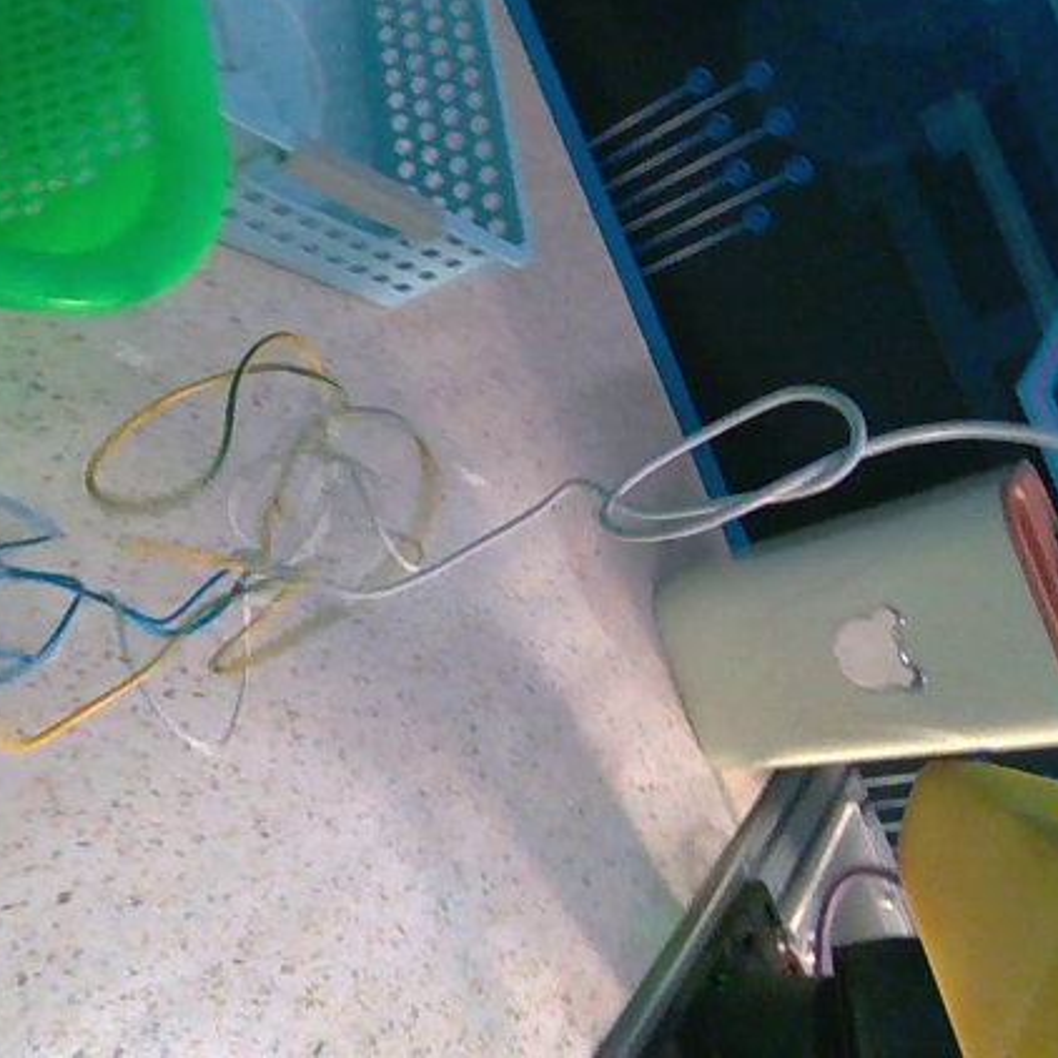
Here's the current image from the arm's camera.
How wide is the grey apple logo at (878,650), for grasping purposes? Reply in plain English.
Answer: 3.3 cm
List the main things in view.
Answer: Green basket, light blue basket, tangled wires, white cable, pale apple-logo device, blue-edged dark panel, yellow object, metal frame, speckled surface.
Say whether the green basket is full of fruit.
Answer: No, there is no fruit in the visible part of the green basket.
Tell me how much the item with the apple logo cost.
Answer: I can't tell its price from the photo.
